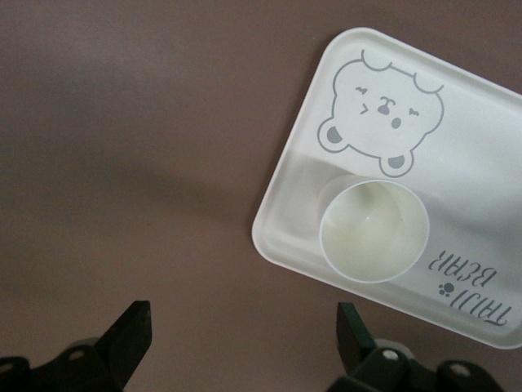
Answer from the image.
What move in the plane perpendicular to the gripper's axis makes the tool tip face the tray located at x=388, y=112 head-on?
0.121 m to the right / 0.129 m up
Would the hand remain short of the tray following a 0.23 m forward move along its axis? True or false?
false
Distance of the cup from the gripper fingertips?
0.182 m
